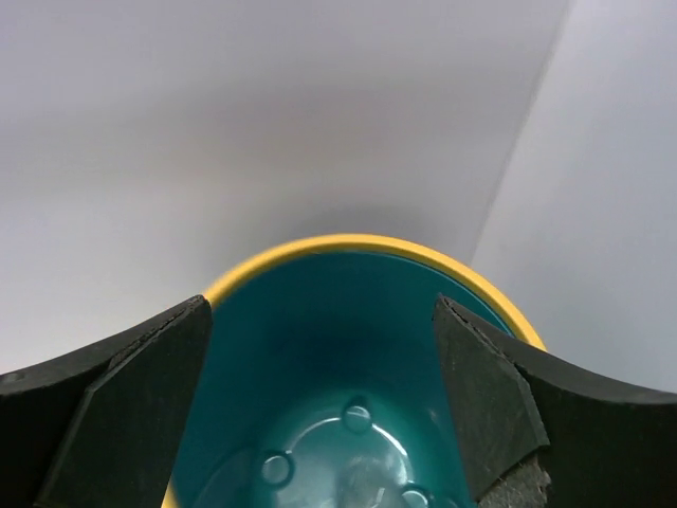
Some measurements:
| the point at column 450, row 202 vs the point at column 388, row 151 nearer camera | the point at column 388, row 151 |
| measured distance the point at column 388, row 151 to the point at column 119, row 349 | 30.9 cm |
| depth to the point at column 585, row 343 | 35.1 cm |
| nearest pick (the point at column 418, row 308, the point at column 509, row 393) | the point at column 509, row 393 |
